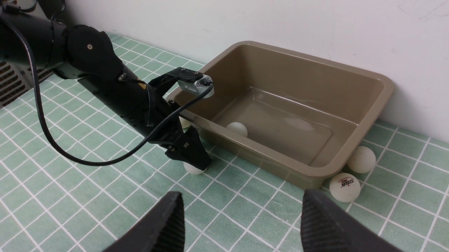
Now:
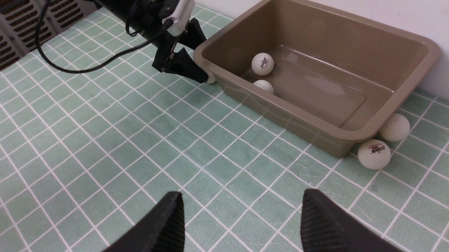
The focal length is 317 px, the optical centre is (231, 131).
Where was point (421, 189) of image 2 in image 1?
[393, 219]
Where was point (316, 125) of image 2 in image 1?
[285, 164]
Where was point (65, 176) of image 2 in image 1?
[39, 234]
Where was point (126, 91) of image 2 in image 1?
[100, 141]
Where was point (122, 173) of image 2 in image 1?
[98, 226]
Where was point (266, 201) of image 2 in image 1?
[245, 243]
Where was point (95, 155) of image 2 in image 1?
[70, 209]
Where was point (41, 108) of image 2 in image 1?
[14, 164]
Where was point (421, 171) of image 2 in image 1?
[391, 200]
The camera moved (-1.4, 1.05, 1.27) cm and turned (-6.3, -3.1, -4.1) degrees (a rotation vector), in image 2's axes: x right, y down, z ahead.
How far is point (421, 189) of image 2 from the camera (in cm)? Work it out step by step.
In image 1: (393, 219)
Lens distortion: small
Corrected for the turn = (393, 219) rotated by (6.3, 3.1, 4.1) degrees = (405, 196)
Shift in x = 405 - 421 = -16 px
Pixels from centre = 405 - 231 = 174 px
Depth = (focal length · move right - pixels from centre · move ahead) / shift = (317 · (-1.4) - 174 · 1.27) / (-16) = (-443.8 - 220.98) / (-16) = -664.78 / (-16) = 41.5 cm
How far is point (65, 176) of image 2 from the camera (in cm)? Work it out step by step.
In image 1: (39, 234)
Lens distortion: small
Corrected for the turn = (39, 234) rotated by (6.3, 3.1, 4.1) degrees = (61, 182)
Shift in y = 182 - 176 = 6 px, too small to triangulate
Estimated depth ≈ 50.2 cm
